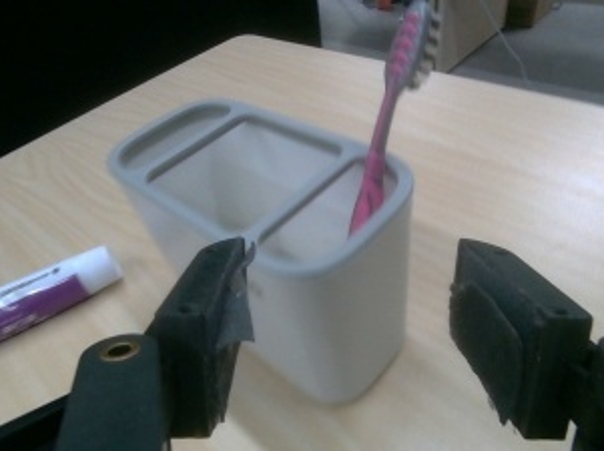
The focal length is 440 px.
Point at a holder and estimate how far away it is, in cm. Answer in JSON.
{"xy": [287, 271], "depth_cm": 15.0}
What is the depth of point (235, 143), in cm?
24.2
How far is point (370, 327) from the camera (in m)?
0.20
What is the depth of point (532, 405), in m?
0.07
